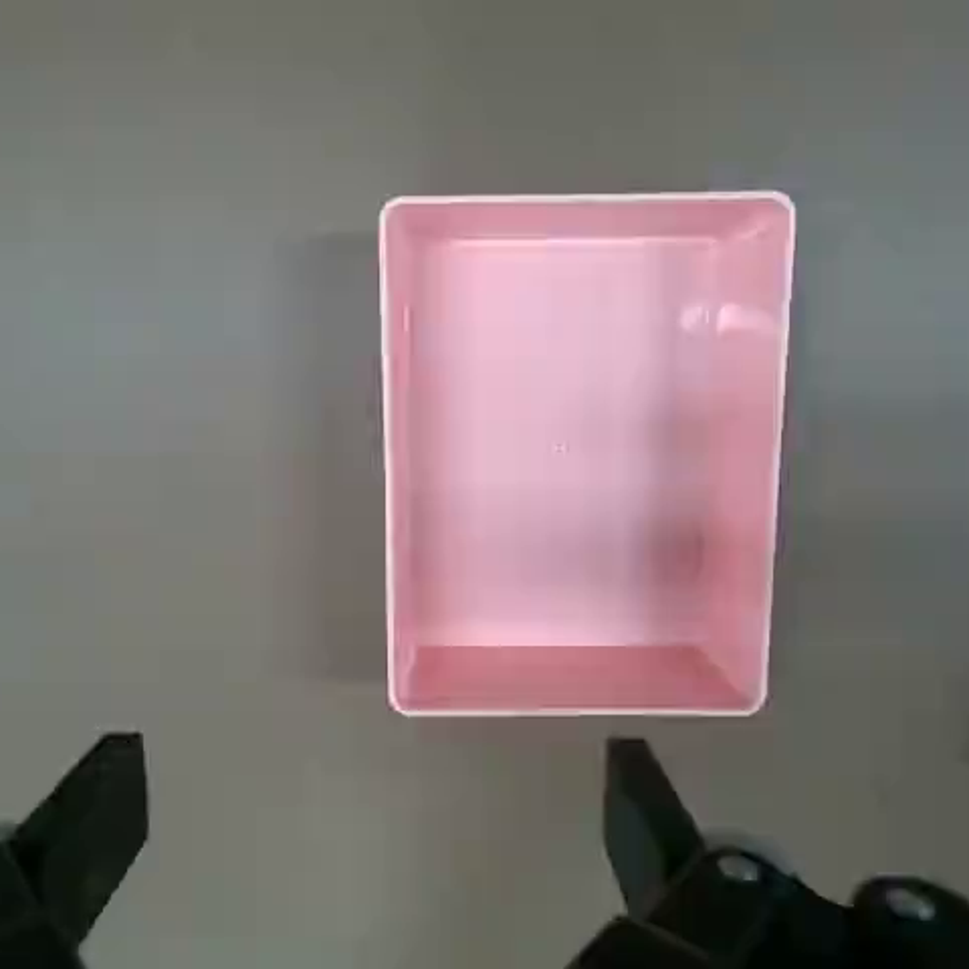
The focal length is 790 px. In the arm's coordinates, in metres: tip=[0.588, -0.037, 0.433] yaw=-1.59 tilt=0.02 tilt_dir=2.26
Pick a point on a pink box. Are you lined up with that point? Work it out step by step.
Pink box: at (580, 443)
Spot straight below the gripper: (431, 480)
Offset right in the image ≈ 0.110 m
Offset up in the image ≈ 0.028 m
Image right, in the arm's axes = (cos(yaw), sin(yaw)) = (cos(-1.59), sin(-1.59)) = (-0.019, -1.000)
Image up, in the arm's axes = (-sin(yaw), cos(yaw)) = (1.000, -0.019)
Move = offset right · image right + offset up · image up = 0.110 · (-0.019, -1.000) + 0.028 · (1.000, -0.019) = (0.026, -0.111) m
Goal = tip + move = (0.588, -0.037) + (0.026, -0.111) = (0.614, -0.148) m
Distance to move = √(0.026² + (-0.111)²) = 0.114 m
Lined up (within 0.02 m)? 0.114 ≥ 0.02, so no
